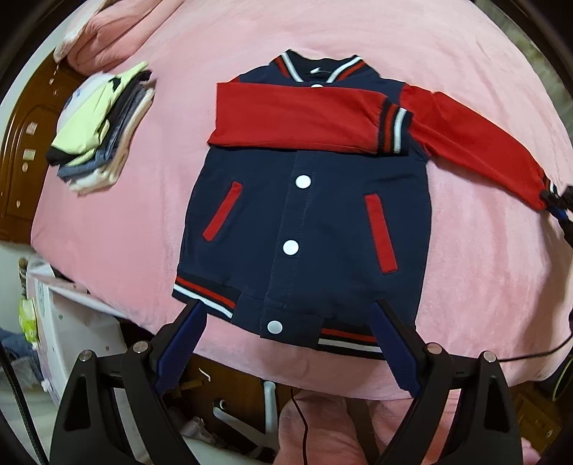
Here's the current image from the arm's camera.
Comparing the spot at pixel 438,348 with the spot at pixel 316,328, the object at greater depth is the spot at pixel 316,328.
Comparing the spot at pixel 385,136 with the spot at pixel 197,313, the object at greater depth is the spot at pixel 385,136.
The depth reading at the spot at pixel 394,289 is 20.1cm.
